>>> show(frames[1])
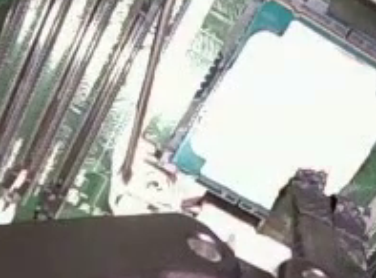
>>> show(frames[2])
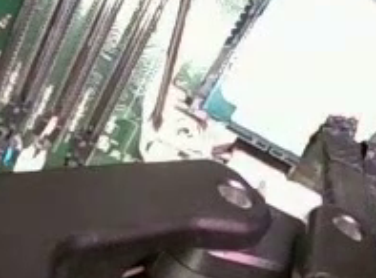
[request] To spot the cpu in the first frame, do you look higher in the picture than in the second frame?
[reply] No
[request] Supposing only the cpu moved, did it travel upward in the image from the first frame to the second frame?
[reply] Yes
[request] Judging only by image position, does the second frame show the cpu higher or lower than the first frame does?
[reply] Higher
